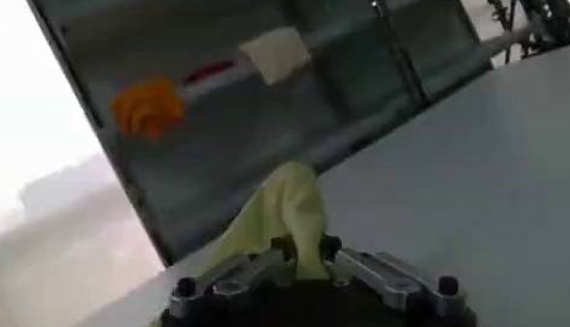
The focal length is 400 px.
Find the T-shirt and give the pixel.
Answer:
(280, 209)

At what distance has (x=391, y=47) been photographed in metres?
1.320

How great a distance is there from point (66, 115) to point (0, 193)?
36.6cm

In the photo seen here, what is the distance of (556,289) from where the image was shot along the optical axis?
21.8cm

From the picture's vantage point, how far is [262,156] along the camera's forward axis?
5.277 ft

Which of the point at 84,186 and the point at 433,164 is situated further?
the point at 84,186

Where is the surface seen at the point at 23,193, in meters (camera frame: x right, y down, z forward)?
(-0.982, 0.112, 1.471)

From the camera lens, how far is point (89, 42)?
1292mm

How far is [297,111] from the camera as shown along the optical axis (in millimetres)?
1682

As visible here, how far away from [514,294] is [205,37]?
5.012 ft

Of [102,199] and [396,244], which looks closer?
[396,244]

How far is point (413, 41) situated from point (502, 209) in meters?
1.809

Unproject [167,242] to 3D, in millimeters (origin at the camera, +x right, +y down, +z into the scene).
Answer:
(-301, 201, 1017)

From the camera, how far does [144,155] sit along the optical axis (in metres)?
1.434

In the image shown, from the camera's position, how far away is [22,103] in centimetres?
146.7

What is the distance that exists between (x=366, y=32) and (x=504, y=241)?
1242mm

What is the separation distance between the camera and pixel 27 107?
1471 millimetres
